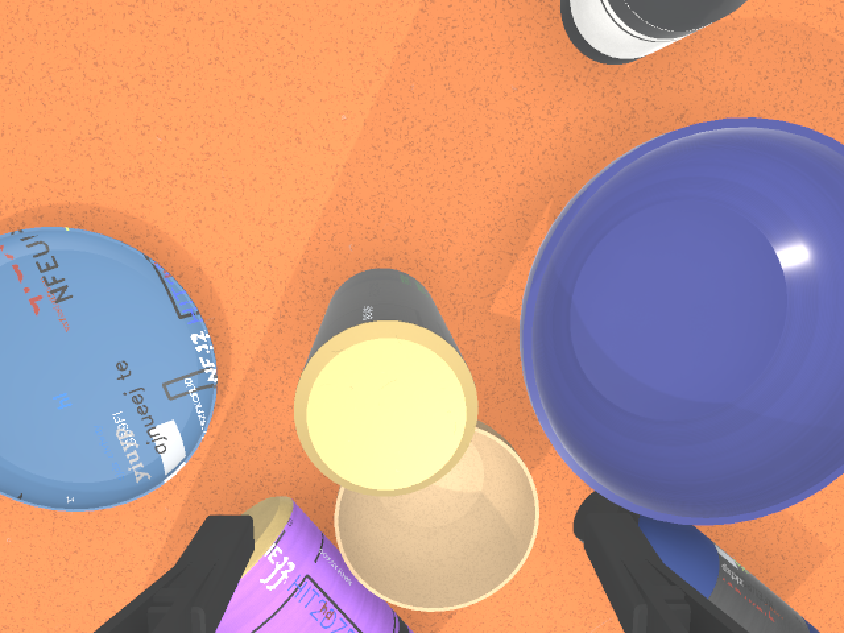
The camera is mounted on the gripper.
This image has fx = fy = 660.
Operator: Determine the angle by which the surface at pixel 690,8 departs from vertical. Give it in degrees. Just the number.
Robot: 31
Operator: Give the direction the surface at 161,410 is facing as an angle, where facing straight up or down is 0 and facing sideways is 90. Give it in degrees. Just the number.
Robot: 0
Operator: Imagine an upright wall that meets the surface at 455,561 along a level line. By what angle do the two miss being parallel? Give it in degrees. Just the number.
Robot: 24
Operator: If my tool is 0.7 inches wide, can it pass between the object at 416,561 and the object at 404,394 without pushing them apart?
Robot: nope
